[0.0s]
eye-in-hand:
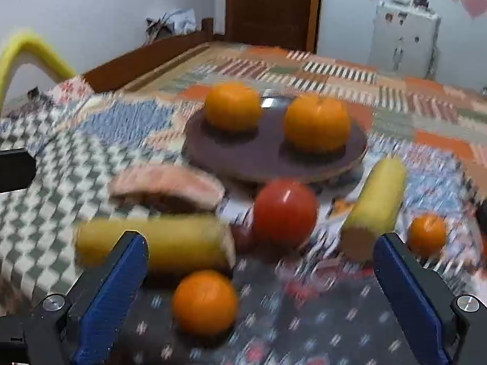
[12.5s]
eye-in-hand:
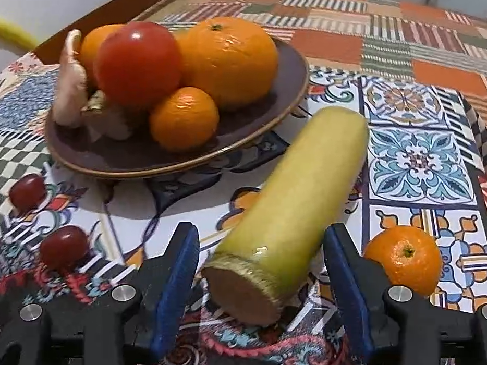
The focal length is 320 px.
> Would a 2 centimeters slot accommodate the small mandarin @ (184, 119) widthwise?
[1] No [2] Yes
1
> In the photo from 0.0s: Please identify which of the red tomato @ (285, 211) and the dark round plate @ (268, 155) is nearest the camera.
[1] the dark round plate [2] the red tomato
2
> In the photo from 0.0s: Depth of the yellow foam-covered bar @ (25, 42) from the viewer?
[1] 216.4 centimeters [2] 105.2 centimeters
2
